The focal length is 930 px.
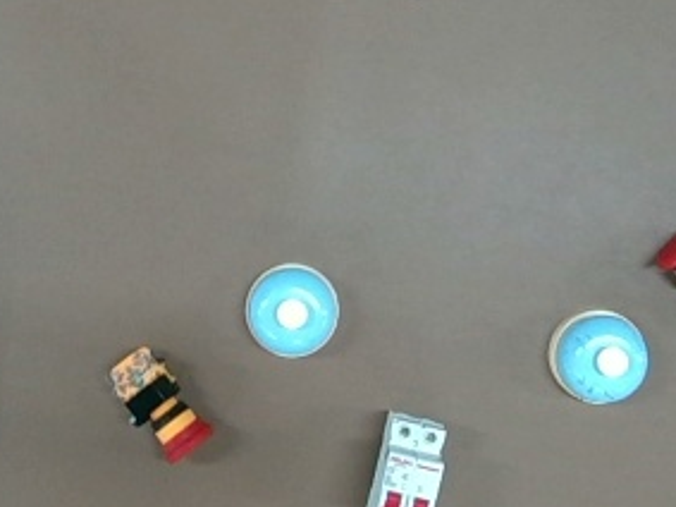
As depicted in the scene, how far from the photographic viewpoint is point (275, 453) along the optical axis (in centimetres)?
65.1

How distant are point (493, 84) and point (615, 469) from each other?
280mm

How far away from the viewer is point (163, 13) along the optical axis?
2.114 ft

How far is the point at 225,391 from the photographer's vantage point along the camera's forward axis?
2.133 ft

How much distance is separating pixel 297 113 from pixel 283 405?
0.204 m

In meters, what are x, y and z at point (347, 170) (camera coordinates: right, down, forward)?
(0.006, -0.058, 0.647)

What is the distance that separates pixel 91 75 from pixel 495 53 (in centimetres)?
28.4

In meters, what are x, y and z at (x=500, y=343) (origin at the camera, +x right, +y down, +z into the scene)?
(0.112, 0.062, 0.649)

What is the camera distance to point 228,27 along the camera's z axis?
0.644 metres

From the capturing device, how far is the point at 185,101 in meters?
0.646

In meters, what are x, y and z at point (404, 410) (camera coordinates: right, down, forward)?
(0.046, 0.109, 0.650)

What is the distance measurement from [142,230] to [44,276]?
0.077 metres

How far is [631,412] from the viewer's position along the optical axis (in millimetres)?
649

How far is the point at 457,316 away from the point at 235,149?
19.4cm

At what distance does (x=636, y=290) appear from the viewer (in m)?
0.647

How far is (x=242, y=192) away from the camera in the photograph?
647mm

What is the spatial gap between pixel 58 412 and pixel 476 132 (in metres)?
0.353

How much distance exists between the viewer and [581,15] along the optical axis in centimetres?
64.3
